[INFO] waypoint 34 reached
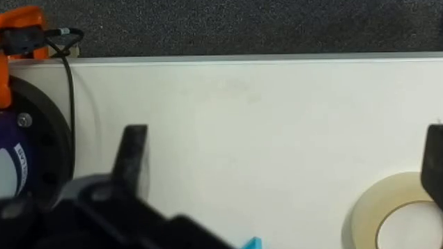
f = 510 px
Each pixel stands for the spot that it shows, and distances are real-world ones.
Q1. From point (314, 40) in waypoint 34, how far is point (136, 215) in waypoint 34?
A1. around 118.7 cm

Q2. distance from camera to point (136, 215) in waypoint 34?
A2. around 10.6 cm

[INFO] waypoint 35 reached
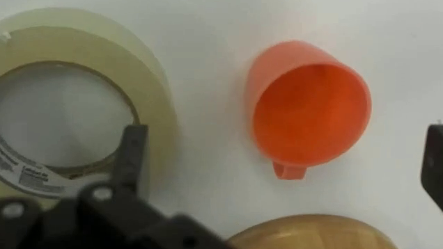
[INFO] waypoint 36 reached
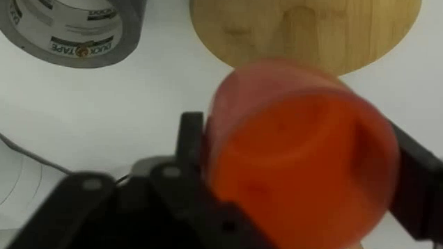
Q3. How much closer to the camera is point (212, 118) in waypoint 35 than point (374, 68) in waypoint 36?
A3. 14.5 cm

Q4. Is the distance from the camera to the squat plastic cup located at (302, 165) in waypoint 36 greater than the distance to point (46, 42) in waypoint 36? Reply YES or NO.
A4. NO

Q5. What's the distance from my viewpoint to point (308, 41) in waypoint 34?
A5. around 124.7 cm

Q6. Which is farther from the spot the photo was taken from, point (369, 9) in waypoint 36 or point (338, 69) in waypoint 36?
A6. point (338, 69) in waypoint 36

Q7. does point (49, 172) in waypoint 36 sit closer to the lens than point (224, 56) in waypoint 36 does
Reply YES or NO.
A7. NO

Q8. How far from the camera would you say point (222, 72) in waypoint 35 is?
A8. around 27.6 cm

